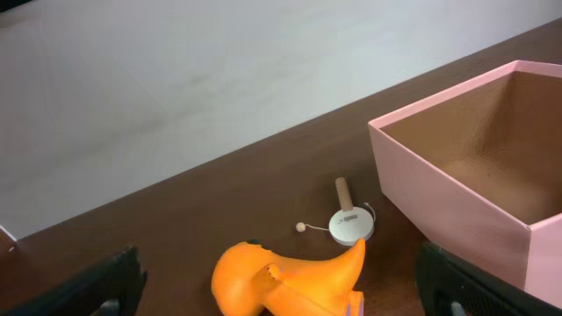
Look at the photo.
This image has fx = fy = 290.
Q1. Say whether the arm needs to shift left or right to align with the white disc.
A1. right

Q2. Does the robot need to move its hand up or down, as its camera sees things, to point at the orange toy?
A2. down

Q3. Right or left: which way to slide the gripper toward the box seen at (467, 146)?
A3. right

